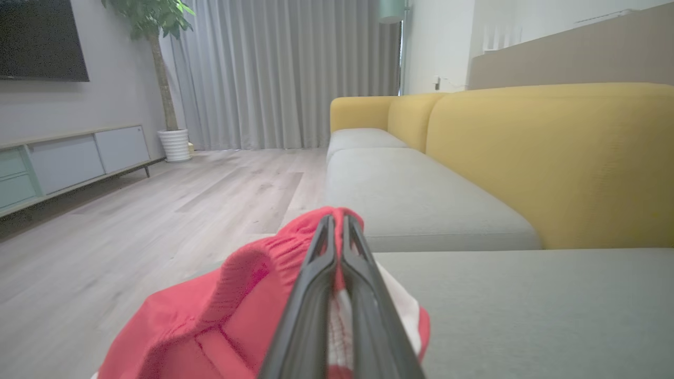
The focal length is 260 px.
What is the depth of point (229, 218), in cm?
153.6
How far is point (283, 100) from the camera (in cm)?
356.0
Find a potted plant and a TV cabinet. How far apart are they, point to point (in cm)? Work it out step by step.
Potted plant: pixel (174, 142), depth ≈ 296.2 cm
TV cabinet: pixel (63, 158), depth ≈ 161.4 cm
Offset across the image ≈ 41.5 cm
Depth offset = 296.2 − 161.4 = 134.8 cm
Straight-line distance = √(offset across the image² + depth offset²) = √(41.5² + 134.8²) = 141.0 cm
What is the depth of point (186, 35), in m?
3.272
